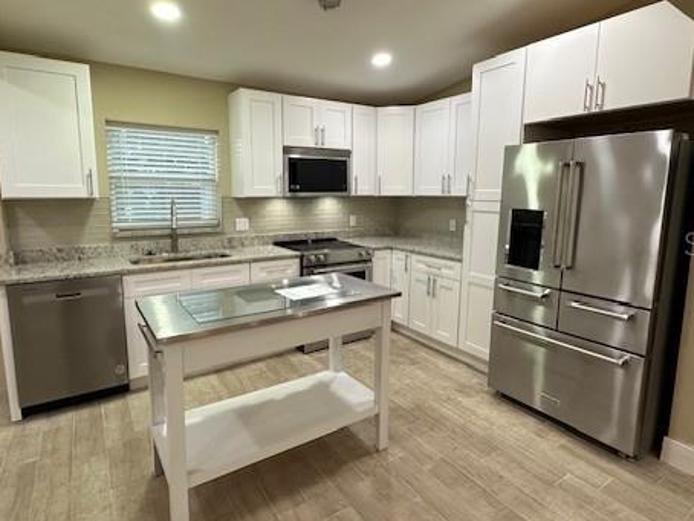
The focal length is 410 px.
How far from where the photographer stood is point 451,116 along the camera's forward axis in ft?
12.7

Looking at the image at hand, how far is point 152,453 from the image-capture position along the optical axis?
2346 mm

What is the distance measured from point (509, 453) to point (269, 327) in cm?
164

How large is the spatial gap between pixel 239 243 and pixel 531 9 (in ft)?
10.2

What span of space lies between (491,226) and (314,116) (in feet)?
6.65

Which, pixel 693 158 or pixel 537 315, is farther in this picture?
pixel 537 315

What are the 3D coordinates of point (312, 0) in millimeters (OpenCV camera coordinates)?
(-230, -1741, 2648)

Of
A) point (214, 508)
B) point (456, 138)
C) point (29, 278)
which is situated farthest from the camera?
point (456, 138)

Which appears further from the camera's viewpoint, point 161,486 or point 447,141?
point 447,141

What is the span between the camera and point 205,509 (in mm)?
2061

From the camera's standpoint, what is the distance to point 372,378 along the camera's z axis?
338cm

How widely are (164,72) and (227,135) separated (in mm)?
730

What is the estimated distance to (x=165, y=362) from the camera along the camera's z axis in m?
1.71

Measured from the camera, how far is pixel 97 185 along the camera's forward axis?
298 centimetres

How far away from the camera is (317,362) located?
12.1 feet

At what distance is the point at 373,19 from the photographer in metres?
2.91

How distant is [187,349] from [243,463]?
67cm

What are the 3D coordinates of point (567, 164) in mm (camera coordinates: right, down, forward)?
(1314, -580, 2433)

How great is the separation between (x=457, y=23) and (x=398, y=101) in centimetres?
176

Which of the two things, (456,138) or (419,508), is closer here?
(419,508)

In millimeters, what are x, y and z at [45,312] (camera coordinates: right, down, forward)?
(-1991, 336, 2674)

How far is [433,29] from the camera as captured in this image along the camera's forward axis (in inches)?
122

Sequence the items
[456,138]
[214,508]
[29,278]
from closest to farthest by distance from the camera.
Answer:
1. [214,508]
2. [29,278]
3. [456,138]
